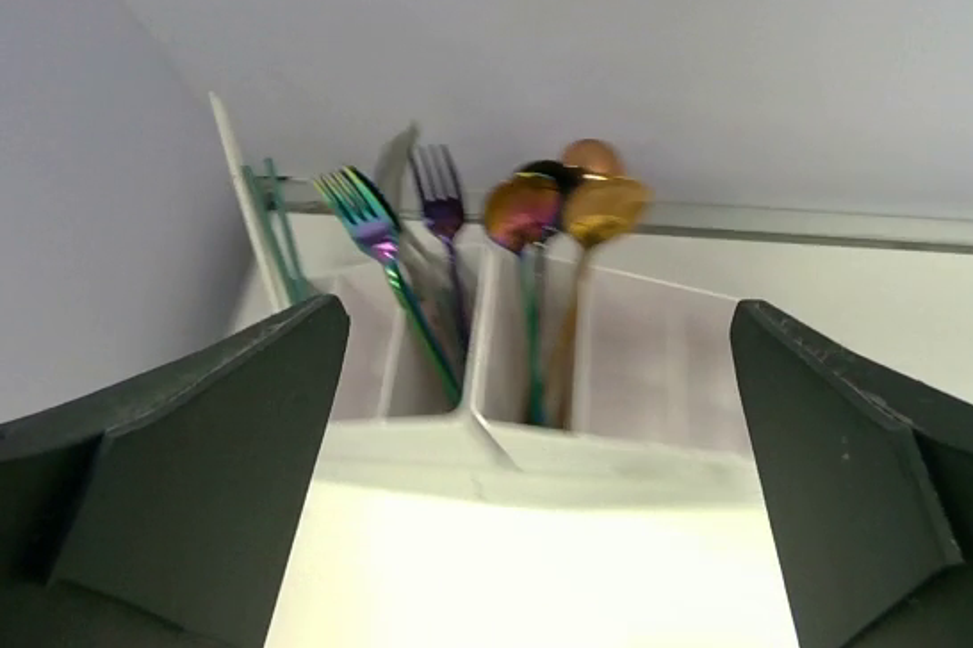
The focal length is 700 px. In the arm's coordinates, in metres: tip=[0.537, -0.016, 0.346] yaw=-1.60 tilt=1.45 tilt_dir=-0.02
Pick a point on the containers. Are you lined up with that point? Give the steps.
Containers: at (535, 401)
Spot straight below the gripper: (573, 547)
Gap right in the picture ≈ -0.019 m
Gap up in the picture ≈ 0.064 m
Picture right, in the arm's axes = (cos(yaw), sin(yaw)) = (cos(-1.60), sin(-1.60)) = (-0.029, -1.000)
Picture up, in the arm's axes = (-sin(yaw), cos(yaw)) = (1.000, -0.029)
Move = gap right · picture right + gap up · picture up = -0.019 · (-0.029, -1.000) + 0.064 · (1.000, -0.029) = (0.065, 0.017) m
Goal = tip + move = (0.537, -0.016) + (0.065, 0.017) = (0.602, 0.001) m
Length of the move = √(0.065² + 0.017²) = 0.067 m
Lined up (within 0.02 m)? 0.067 ≥ 0.02, so no
